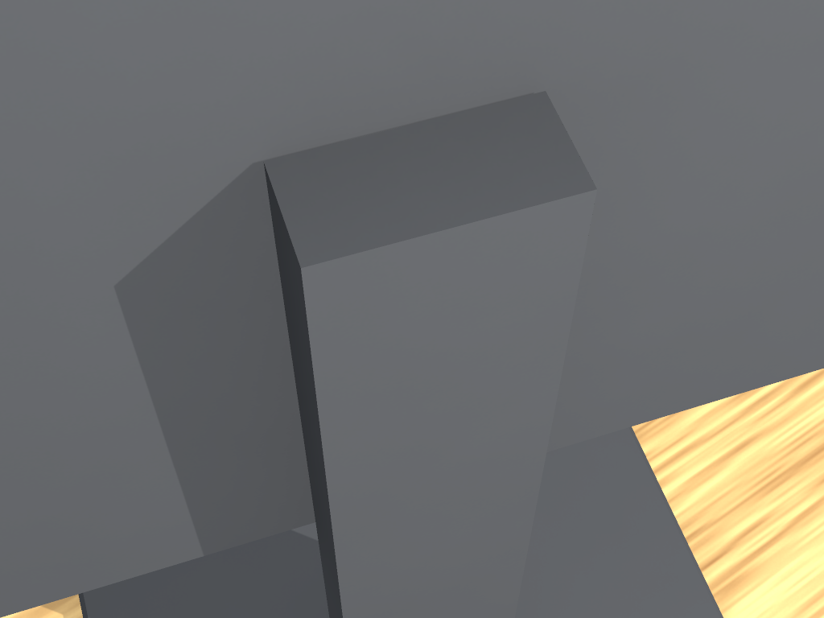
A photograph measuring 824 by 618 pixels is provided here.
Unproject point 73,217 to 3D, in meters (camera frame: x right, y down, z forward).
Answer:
(-0.061, -0.016, 0.234)

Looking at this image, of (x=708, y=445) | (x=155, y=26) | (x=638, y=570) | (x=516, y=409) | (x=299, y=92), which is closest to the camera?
(x=155, y=26)

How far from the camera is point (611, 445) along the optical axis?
0.51m

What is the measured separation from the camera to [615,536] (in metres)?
0.49

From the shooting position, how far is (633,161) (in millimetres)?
277

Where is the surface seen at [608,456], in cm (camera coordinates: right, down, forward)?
(7.6, 5.7, 50.4)

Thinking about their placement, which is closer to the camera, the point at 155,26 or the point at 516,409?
the point at 155,26

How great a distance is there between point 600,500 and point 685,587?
0.148 ft

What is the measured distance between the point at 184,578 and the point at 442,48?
0.30 metres

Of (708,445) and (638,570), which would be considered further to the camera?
(708,445)

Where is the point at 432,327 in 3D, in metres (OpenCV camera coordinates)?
(0.004, 0.004, 0.253)

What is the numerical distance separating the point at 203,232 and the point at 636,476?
0.29 m

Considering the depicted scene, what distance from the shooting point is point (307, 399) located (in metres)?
0.28

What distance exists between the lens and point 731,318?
1.154 feet

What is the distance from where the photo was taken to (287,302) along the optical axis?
26.5 cm

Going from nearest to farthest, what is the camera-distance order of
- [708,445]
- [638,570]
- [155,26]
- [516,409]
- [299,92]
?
[155,26]
[299,92]
[516,409]
[638,570]
[708,445]

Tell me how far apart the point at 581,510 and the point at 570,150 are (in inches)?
10.92

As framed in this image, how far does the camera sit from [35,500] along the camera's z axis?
31.1cm

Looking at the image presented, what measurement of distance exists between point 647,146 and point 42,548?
0.596 ft

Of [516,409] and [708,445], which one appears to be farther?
[708,445]

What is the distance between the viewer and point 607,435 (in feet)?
1.67

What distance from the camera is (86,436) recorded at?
29.5 centimetres

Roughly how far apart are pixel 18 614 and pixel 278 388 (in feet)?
0.75
